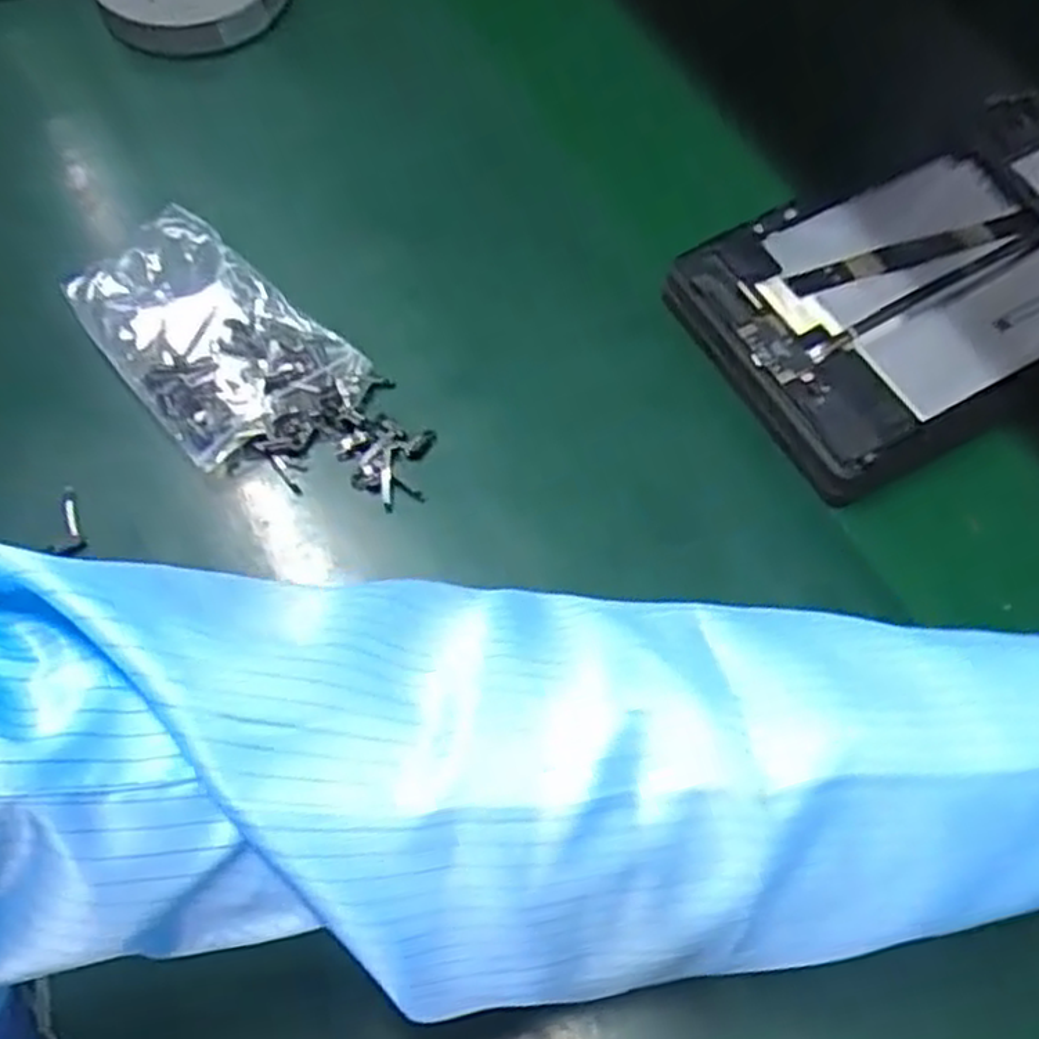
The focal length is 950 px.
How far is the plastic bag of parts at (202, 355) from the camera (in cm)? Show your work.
Opposite edges: (121, 250), (286, 446)
Physical size ≈ 12.4 cm
Size in the image = sqrt((286 - 121)^2 + (446 - 250)^2) = 256 px
Distance from the camera = focal length * physical size / size in the image = 950 * 12.4 / 256 = 46.0 cm
